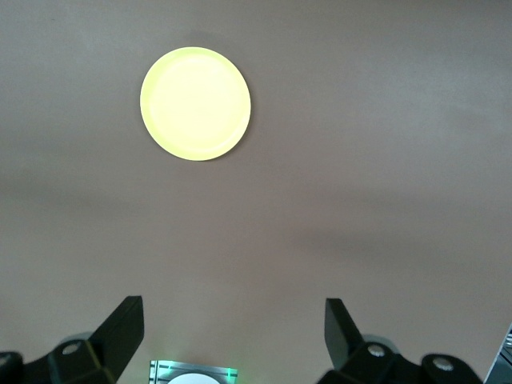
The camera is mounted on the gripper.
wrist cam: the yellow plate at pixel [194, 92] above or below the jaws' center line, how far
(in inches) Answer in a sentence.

To bring the jaws onto the yellow plate vertically in the wrist view, the gripper should travel 7.4 in up.

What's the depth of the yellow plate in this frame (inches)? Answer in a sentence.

Relative to the camera, the yellow plate sits at a depth of 20.9 in.

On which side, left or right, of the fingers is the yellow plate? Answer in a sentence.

The yellow plate lies to the gripper's left.

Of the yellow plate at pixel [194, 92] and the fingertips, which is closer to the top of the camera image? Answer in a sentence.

The yellow plate at pixel [194, 92] is closer to the top edge than the fingertips.

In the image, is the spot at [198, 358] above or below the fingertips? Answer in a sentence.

In the image, the spot at [198, 358] is below the fingertips.

